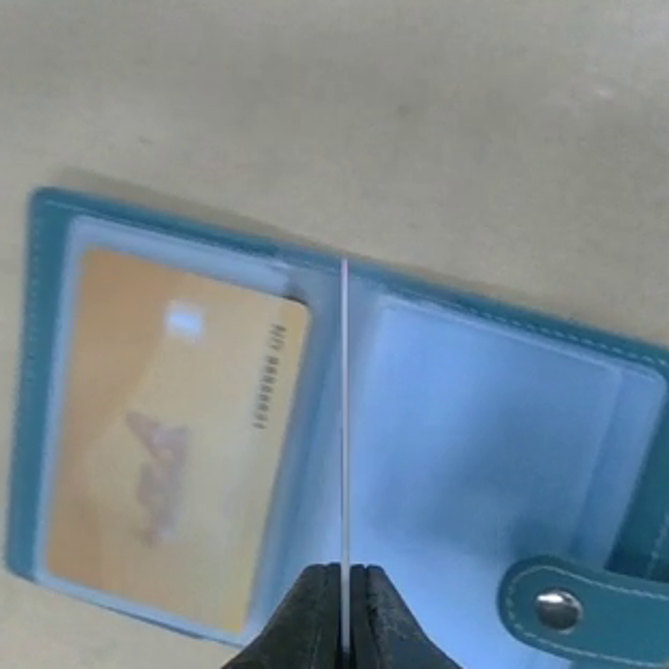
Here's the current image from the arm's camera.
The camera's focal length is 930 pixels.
(1) Against the teal card holder at x=534, y=423, is the orange-gold card positioned right or left in this shot?
Solution: left
(2) From this view, does the orange-gold card appear wider than 10cm? (yes/no)
Solution: no
